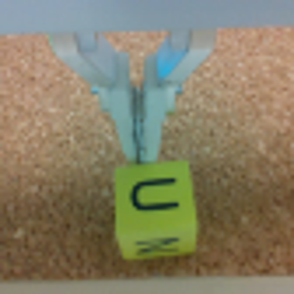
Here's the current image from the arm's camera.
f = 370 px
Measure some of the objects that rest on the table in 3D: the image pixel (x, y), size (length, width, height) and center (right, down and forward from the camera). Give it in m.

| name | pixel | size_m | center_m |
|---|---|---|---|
| yellow-green letter cube | [155, 208] | [0.034, 0.031, 0.043] | [0.004, 0.033, 0.175] |

